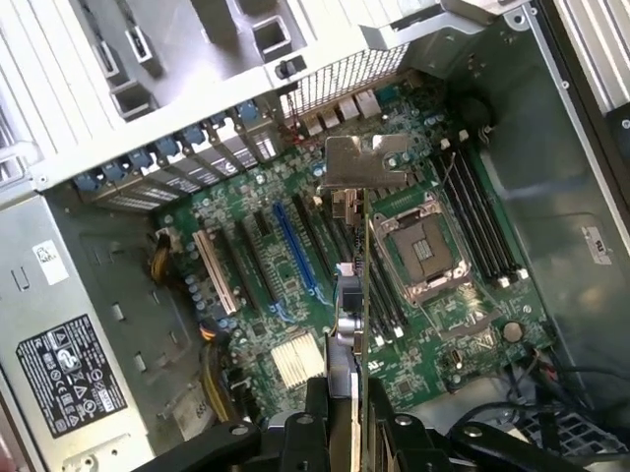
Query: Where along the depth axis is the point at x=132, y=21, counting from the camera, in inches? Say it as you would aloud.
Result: fifteen inches
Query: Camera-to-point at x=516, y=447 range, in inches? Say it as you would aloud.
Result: three inches
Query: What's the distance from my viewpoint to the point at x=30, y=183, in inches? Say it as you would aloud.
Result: nine inches
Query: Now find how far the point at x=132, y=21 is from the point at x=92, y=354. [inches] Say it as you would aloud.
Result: thirteen inches
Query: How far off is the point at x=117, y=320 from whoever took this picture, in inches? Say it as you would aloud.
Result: ten inches
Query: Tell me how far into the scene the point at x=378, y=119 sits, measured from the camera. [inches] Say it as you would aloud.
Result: fifteen inches
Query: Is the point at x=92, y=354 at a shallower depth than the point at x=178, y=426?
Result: yes
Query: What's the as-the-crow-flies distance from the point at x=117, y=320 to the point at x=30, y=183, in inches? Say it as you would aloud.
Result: four inches
